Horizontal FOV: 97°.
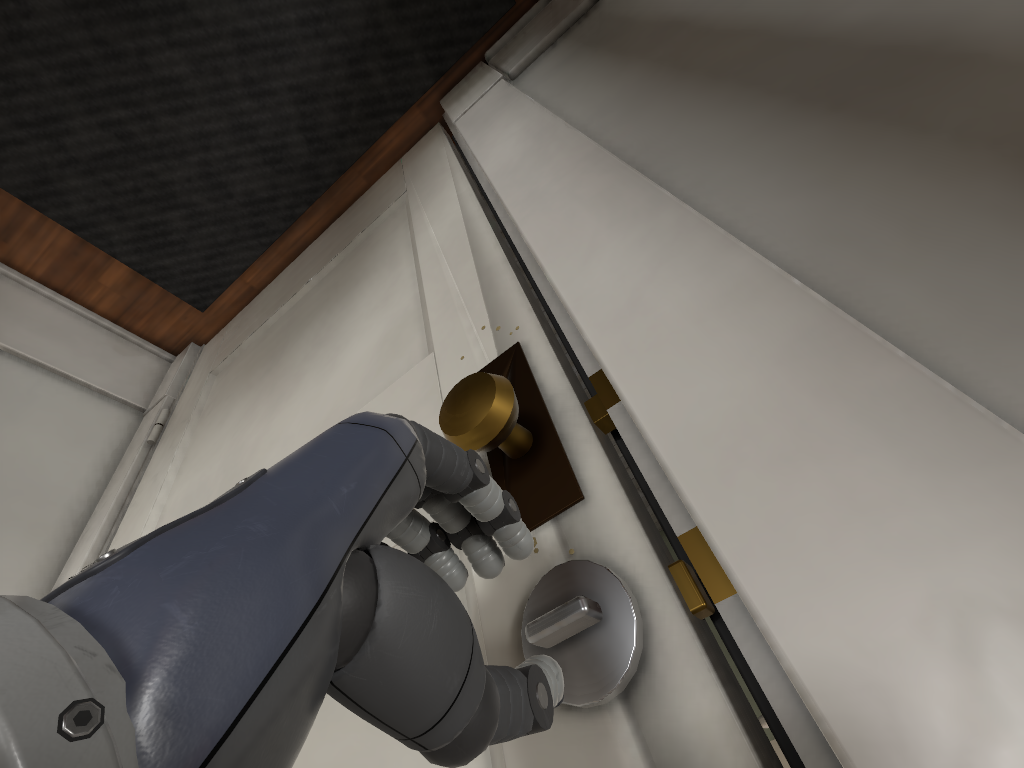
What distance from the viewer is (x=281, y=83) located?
2.774 ft

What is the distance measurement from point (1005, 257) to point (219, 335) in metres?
1.281

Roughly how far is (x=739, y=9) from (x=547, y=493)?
1.666 feet

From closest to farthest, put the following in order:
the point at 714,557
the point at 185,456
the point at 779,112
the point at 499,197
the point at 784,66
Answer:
the point at 714,557 < the point at 779,112 < the point at 784,66 < the point at 499,197 < the point at 185,456

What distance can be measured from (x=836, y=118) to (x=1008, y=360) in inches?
7.99

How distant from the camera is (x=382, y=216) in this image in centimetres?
82.6

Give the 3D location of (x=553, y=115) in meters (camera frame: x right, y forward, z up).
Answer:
(0.049, 0.536, 0.316)

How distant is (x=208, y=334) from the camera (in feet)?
3.702

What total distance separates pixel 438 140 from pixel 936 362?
86.5 cm

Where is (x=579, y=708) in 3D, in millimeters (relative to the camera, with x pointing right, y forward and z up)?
(30, 203, -144)

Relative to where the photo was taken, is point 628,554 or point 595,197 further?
point 595,197

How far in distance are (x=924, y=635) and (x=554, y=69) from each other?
767 millimetres

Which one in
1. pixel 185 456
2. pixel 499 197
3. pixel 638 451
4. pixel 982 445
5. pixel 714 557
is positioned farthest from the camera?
pixel 185 456

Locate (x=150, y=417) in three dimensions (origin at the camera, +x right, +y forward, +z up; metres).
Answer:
(-0.763, 0.963, -0.071)

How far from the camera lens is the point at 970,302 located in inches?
7.69

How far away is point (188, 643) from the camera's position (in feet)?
0.198

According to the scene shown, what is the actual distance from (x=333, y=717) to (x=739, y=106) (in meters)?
0.533

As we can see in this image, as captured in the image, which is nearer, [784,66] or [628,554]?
[628,554]

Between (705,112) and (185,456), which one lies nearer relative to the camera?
(705,112)

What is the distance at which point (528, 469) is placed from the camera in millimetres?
291

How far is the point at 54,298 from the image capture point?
978 millimetres

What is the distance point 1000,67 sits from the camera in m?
0.246

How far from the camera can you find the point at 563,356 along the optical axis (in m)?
0.366
